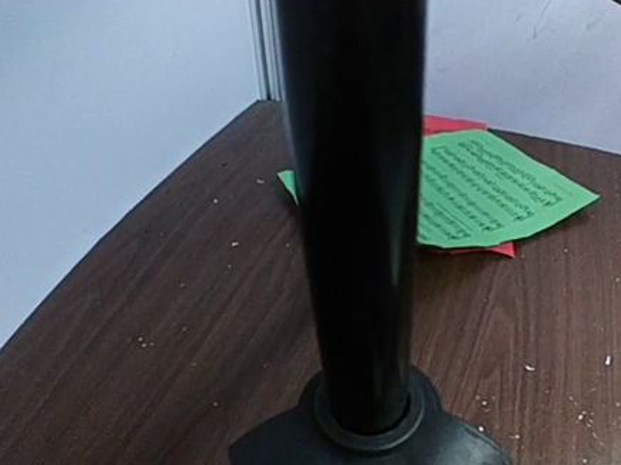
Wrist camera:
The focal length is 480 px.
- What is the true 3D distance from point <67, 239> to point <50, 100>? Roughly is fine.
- Approximately 145 mm
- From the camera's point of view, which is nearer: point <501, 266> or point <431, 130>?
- Point <501, 266>
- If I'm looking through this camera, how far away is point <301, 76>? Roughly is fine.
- Approximately 56 mm
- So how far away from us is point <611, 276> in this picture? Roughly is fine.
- Approximately 384 mm
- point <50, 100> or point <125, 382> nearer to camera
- Point <125, 382>
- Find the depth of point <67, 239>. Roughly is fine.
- Approximately 474 mm
